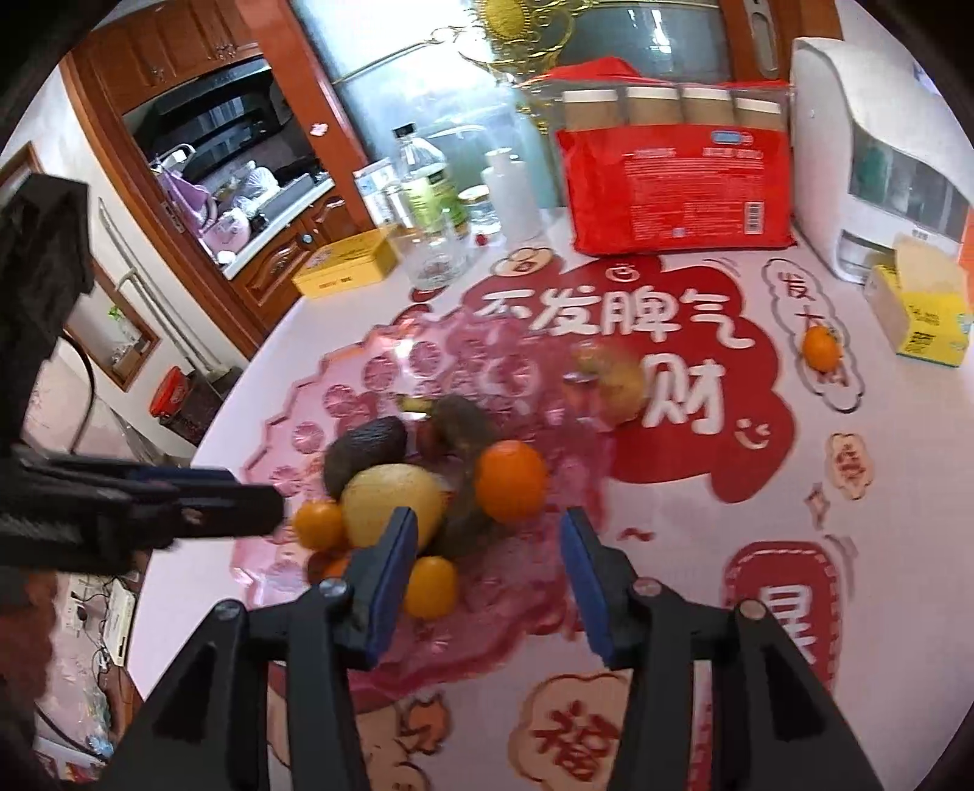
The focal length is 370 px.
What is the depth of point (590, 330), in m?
0.33
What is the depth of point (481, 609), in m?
0.18
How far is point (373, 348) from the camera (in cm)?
30.8
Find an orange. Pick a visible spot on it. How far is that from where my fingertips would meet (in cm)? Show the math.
Where the fingertips would meet: at (491, 521), depth ≈ 12.9 cm
Orange: at (512, 471), depth ≈ 19.4 cm
Forward = object depth - fingertip depth = 19.4 - 12.9 = 6.5 cm
Right of the fingertips ≈ 1.1 cm
Down from the fingertips ≈ -0.9 cm
Straight-line distance = √(forward² + right² + down²) = √(6.5² + 1.1² + (-0.9)²) = 6.7 cm
